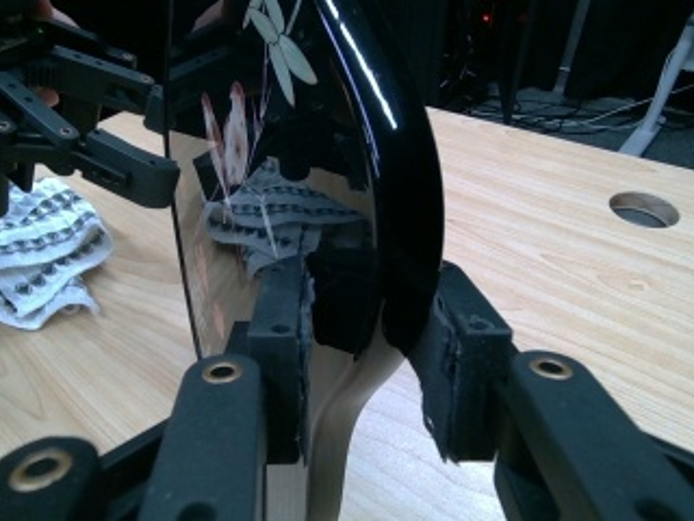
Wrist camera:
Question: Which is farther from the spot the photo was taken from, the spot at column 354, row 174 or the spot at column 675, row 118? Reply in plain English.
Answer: It's the spot at column 675, row 118.

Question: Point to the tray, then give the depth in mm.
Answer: column 350, row 163, 85 mm

